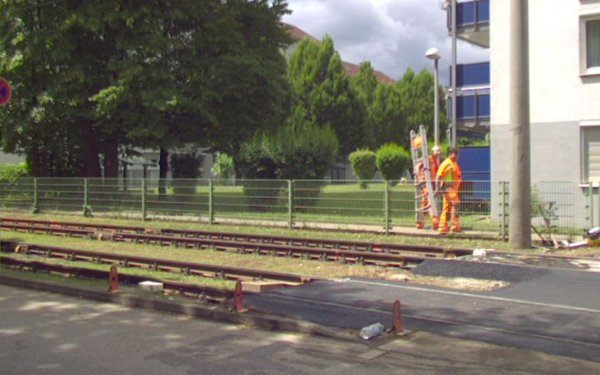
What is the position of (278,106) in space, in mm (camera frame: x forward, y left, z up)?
(25088, 796, 2772)

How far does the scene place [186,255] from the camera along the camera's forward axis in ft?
42.6

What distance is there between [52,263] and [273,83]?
13.4 metres

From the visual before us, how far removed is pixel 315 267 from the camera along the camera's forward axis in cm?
1137

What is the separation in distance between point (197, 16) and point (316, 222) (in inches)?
341

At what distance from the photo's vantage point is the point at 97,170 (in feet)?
85.4

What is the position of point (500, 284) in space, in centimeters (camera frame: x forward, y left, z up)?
(951, -259, -122)

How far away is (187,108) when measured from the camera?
80.9 feet

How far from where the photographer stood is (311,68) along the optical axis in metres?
61.4

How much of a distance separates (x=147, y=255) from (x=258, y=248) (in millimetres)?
2255

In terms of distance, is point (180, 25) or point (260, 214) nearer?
point (260, 214)

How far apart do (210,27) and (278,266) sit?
43.2 ft

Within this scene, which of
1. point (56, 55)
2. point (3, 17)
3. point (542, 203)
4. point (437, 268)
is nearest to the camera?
point (437, 268)

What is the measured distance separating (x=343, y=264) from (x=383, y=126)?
5797 cm

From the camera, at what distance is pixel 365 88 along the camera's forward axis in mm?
70323

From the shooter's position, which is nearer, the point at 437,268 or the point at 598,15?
the point at 437,268

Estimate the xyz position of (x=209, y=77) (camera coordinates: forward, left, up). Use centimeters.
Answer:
(2287, 291, 344)

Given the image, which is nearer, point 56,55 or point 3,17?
point 56,55

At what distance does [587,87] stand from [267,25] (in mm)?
10878

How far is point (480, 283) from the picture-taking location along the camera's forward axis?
31.4 feet

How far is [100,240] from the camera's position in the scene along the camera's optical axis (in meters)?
15.7

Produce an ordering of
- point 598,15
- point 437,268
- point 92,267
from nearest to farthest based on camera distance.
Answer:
1. point 437,268
2. point 92,267
3. point 598,15

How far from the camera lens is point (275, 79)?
23747mm
